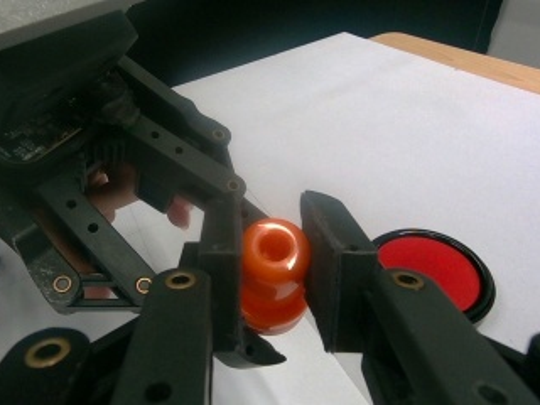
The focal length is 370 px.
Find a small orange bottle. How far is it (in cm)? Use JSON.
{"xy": [275, 257], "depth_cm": 9.1}
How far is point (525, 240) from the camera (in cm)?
22.2
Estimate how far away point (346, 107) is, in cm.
37.9
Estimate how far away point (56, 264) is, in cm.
10.1
